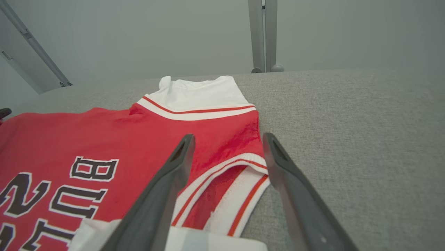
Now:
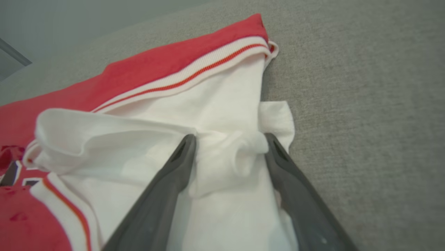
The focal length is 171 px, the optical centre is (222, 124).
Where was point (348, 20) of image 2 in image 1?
[345, 136]
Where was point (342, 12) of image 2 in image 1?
[341, 126]
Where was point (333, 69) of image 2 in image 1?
[327, 183]
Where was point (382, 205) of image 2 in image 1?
out of view
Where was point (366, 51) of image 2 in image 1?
[357, 172]
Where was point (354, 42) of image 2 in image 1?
[348, 160]
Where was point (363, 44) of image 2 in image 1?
[355, 164]
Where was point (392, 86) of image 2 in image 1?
[374, 214]
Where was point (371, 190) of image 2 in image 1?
out of view
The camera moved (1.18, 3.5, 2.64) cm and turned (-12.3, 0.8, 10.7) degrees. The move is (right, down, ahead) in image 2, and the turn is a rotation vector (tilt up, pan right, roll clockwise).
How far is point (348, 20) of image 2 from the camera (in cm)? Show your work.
Match in image 1: (345, 136)
Lens distortion: too large to triangulate
Depth ≈ 12.4 cm
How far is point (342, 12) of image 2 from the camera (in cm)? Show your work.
Match in image 1: (341, 126)
Lens distortion: too large to triangulate
Depth ≈ 13.1 cm
